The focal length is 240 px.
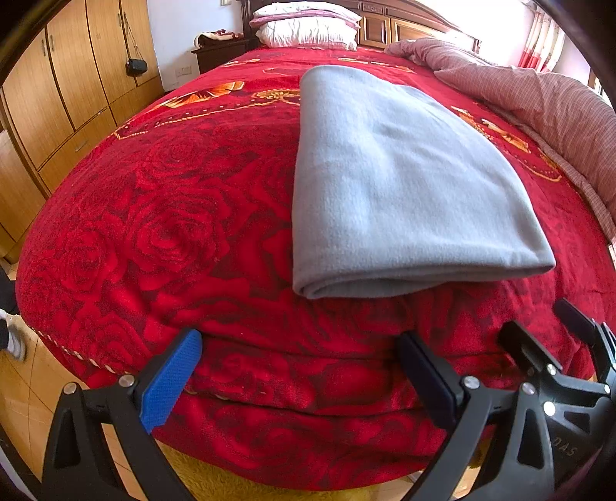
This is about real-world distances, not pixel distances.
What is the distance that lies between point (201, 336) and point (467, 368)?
0.447ft

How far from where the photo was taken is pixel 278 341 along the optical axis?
100mm

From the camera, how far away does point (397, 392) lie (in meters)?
0.09

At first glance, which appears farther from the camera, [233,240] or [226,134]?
[226,134]

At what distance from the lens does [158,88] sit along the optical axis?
1.54 metres

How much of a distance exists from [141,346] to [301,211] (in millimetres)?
105

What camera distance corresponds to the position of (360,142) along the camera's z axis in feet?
0.39

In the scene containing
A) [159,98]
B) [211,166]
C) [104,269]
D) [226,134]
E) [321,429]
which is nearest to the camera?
[321,429]

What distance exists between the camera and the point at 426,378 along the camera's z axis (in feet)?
0.24

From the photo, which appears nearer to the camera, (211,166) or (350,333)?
(350,333)

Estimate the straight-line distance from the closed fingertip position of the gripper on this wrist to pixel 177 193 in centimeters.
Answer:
12.1

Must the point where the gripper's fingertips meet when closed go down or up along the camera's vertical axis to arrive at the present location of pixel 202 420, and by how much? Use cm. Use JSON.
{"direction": "down", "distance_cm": 3.7}

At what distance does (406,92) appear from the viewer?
172 mm

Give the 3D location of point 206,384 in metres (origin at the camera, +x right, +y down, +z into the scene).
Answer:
(-0.042, 0.056, 0.092)

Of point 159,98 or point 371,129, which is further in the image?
point 159,98

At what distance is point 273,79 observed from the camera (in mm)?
318

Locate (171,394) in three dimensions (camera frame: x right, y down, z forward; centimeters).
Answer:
(-5.0, 5.2, 7.3)

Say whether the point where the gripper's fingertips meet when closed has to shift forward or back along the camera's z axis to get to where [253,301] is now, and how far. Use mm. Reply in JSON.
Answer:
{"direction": "back", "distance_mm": 23}

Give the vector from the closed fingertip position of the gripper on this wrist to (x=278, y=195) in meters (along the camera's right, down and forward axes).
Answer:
(-0.012, -0.075, 0.008)

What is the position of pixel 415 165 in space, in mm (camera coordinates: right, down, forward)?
(67, -56, 115)

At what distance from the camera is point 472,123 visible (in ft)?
0.87

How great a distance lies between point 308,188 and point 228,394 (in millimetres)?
102

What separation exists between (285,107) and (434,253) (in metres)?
0.24

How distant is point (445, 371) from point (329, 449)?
5.9 centimetres

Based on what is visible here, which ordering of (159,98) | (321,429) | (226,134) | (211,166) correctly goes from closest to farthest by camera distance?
(321,429) < (211,166) < (226,134) < (159,98)

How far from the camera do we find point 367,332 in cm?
10.2

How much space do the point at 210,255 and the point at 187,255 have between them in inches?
0.56
